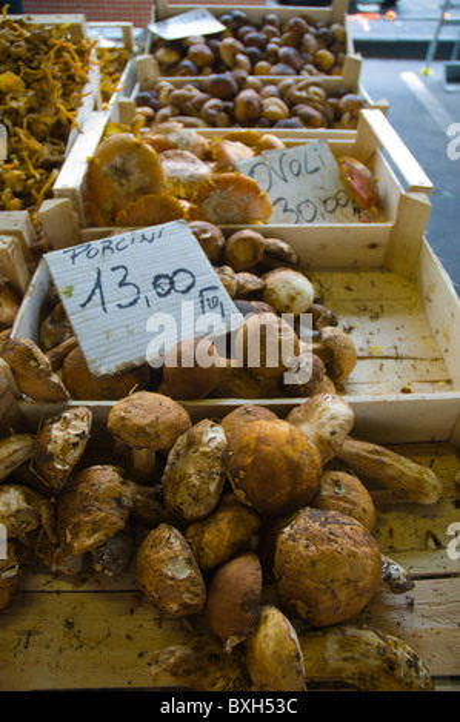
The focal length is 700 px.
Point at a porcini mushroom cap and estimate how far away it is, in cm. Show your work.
Pixel: (273, 466)
Endpoints: (231, 435), (311, 496)
Apparent span = sqrt((311 - 231)^2 + (496 - 435)^2) = 101 px
True span: about 7.5 cm
Distance from the camera = focal length * true span / apparent span = 700 * 7.5 / 101 = 52.0 cm
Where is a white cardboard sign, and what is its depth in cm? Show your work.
Pixel: (140, 295)
Endpoints: (60, 298), (226, 292)
Apparent span = sqrt((226 - 60)^2 + (298 - 292)^2) = 166 px
True span: about 16.2 cm
Distance from the camera = focal length * true span / apparent span = 700 * 16.2 / 166 = 68.3 cm
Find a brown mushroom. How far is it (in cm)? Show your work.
Pixel: (325, 567)
Endpoints: (317, 509), (333, 624)
Apparent span = sqrt((333 - 317)^2 + (624 - 509)^2) = 116 px
True span: about 8.3 cm
Distance from the camera = focal length * true span / apparent span = 700 * 8.3 / 116 = 50.1 cm
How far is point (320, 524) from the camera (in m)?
0.52
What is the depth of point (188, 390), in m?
0.62
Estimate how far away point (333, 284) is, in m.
0.84
